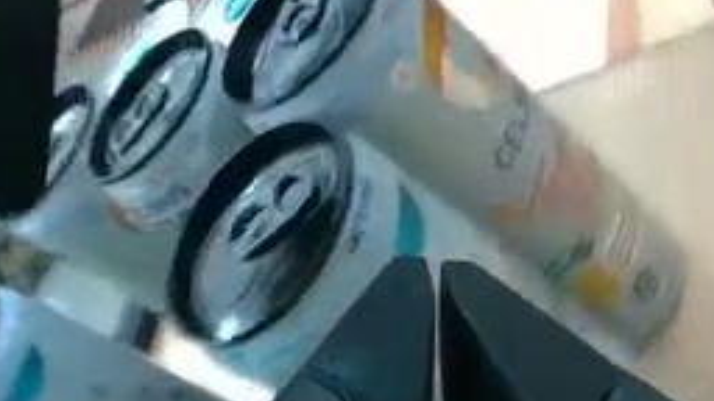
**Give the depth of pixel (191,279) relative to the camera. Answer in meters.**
I'd estimate 0.197 meters.

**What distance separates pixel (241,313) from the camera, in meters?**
About 0.179 meters from the camera.

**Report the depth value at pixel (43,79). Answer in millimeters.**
Roughly 162 millimeters.

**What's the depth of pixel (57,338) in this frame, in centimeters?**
I'd estimate 27.3 centimeters.

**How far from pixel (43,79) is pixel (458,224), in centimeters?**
I'd say 9.2 centimeters.

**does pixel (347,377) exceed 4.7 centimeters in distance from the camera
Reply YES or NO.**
YES.

